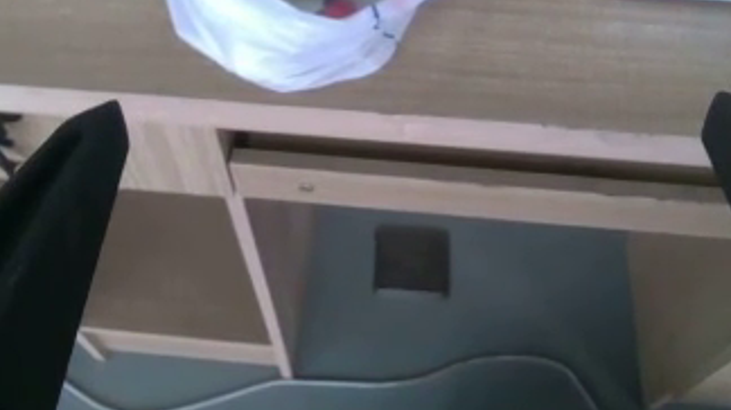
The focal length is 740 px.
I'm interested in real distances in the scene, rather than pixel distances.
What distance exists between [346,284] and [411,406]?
195 mm

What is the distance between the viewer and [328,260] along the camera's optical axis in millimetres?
1138

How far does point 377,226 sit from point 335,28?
80.6 centimetres

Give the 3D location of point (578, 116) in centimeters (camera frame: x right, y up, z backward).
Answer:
(11.9, 5.0, -42.7)

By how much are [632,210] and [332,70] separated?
0.243 m

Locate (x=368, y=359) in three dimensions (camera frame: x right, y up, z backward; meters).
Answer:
(0.002, -0.215, -1.068)

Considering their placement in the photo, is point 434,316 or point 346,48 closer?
point 346,48

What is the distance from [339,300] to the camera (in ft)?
3.631

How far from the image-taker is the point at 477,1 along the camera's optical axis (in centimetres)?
47.2

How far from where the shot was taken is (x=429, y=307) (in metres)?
1.106

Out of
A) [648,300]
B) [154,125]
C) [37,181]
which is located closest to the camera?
[37,181]

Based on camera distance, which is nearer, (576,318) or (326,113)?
(326,113)

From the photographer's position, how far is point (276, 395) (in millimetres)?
1043

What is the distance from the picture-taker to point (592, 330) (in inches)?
43.12

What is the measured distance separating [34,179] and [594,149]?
0.377m

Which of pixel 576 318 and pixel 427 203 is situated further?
pixel 576 318

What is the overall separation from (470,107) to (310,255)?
73.4cm

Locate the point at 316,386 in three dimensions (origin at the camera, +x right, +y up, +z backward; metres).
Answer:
(-0.068, -0.248, -1.050)

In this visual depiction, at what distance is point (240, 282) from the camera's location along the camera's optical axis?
98.6cm

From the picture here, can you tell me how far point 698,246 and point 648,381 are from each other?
22.1 cm

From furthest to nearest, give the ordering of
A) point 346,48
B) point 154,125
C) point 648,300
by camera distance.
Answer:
1. point 648,300
2. point 154,125
3. point 346,48

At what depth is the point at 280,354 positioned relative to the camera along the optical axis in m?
0.951

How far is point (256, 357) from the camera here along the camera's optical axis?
1018mm
